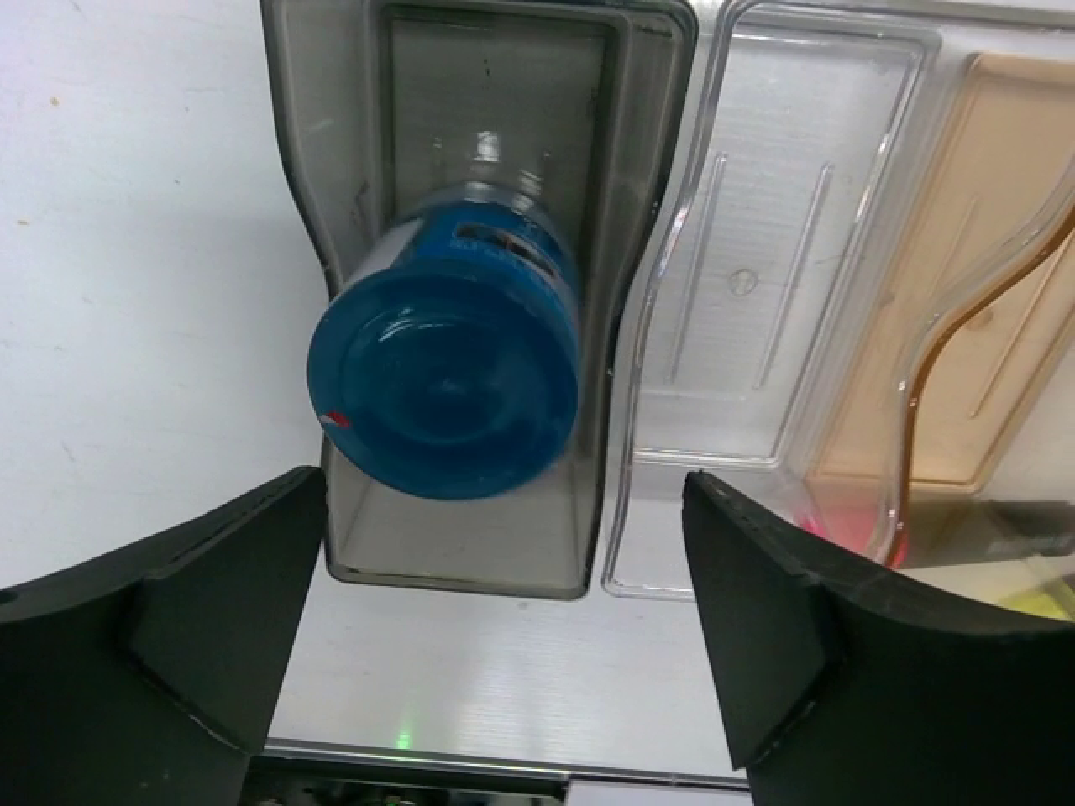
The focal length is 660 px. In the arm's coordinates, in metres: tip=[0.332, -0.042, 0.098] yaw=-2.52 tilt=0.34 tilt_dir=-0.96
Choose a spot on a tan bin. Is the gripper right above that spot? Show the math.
Tan bin: pixel (958, 303)
Going straight down, the gripper lands at: (503, 442)
Offset right in the image ≈ 0.148 m
Offset up in the image ≈ 0.009 m
Image right, in the arm's axes = (cos(yaw), sin(yaw)) = (cos(-2.52), sin(-2.52)) = (-0.813, -0.582)
Image up, in the arm's axes = (-sin(yaw), cos(yaw)) = (0.582, -0.813)
Move = offset right × image right + offset up × image up = 0.148 × (-0.813, -0.582) + 0.009 × (0.582, -0.813) = (-0.115, -0.093) m
New position = tip + move = (0.332, -0.042) + (-0.115, -0.093) = (0.217, -0.135) m
Distance to move = √((-0.115)² + (-0.093)²) = 0.148 m
Lined up (within 0.02 m)? 0.148 ≥ 0.02, so no
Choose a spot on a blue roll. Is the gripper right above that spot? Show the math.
Blue roll: pixel (445, 378)
Going straight down, the gripper lands at: (503, 442)
Offset right in the image ≈ -0.013 m
Offset up in the image ≈ 0.018 m
Image right, in the arm's axes = (cos(yaw), sin(yaw)) = (cos(-2.52), sin(-2.52)) = (-0.813, -0.582)
Image up, in the arm's axes = (-sin(yaw), cos(yaw)) = (0.582, -0.813)
Move = offset right × image right + offset up × image up = -0.013 × (-0.813, -0.582) + 0.018 × (0.582, -0.813) = (0.021, -0.007) m
New position = tip + move = (0.332, -0.042) + (0.021, -0.007) = (0.353, -0.049) m
Distance to move = √(0.021² + (-0.007)²) = 0.022 m
Lined up (within 0.02 m)? 0.022 ≥ 0.02, so no
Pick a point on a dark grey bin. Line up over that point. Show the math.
Dark grey bin: pixel (487, 118)
Going straight down, the gripper lands at: (503, 442)
Offset right in the image ≈ -0.006 m
Offset up in the image ≈ 0.066 m
Image right, in the arm's axes = (cos(yaw), sin(yaw)) = (cos(-2.52), sin(-2.52)) = (-0.813, -0.582)
Image up, in the arm's axes = (-sin(yaw), cos(yaw)) = (0.582, -0.813)
Move = offset right × image right + offset up × image up = -0.006 × (-0.813, -0.582) + 0.066 × (0.582, -0.813) = (0.043, -0.050) m
New position = tip + move = (0.332, -0.042) + (0.043, -0.050) = (0.375, -0.092) m
Distance to move = √(0.043² + (-0.050)²) = 0.066 m
Lined up before the move (within 0.02 m)? 0.066 ≥ 0.02, so no
